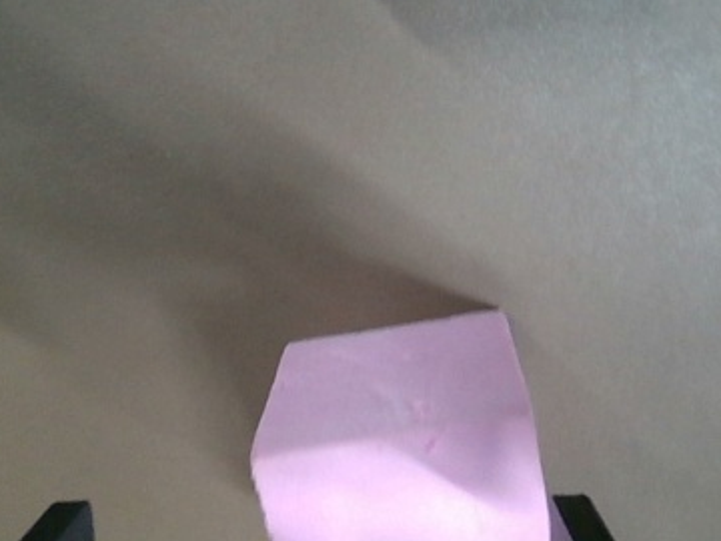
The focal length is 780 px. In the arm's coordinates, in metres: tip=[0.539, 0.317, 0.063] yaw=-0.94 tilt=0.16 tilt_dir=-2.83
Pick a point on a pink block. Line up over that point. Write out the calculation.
Pink block: pixel (401, 483)
Spot straight below the gripper: (327, 486)
Offset right in the image ≈ 0.017 m
Offset up in the image ≈ 0.001 m
Image right, in the arm's axes = (cos(yaw), sin(yaw)) = (cos(-0.94), sin(-0.94)) = (0.590, -0.808)
Image up, in the arm's axes = (-sin(yaw), cos(yaw)) = (0.808, 0.590)
Move = offset right * image right + offset up * image up = 0.017 * (0.590, -0.808) + 0.001 * (0.808, 0.590) = (0.011, -0.013) m
New position = tip + move = (0.539, 0.317) + (0.011, -0.013) = (0.550, 0.304) m
Length of the move = sqrt(0.011^2 + (-0.013)^2) = 0.017 m
Lined up to begin with (within 0.02 m)? 0.017 < 0.02, so yes
